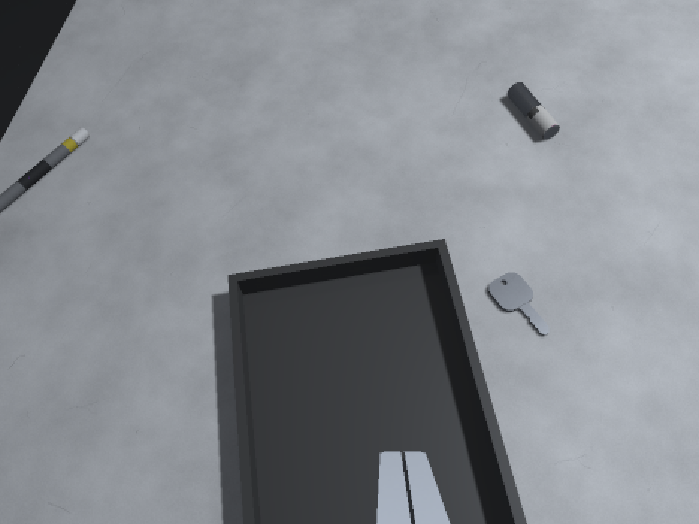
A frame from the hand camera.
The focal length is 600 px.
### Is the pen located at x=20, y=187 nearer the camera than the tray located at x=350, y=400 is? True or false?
false

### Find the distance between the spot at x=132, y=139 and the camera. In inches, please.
18.6 in

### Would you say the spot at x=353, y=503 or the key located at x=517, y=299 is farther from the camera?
the key located at x=517, y=299

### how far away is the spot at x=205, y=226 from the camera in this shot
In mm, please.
425 mm

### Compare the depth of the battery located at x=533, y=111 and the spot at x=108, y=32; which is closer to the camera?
the battery located at x=533, y=111

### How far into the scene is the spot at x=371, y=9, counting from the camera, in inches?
21.2 in

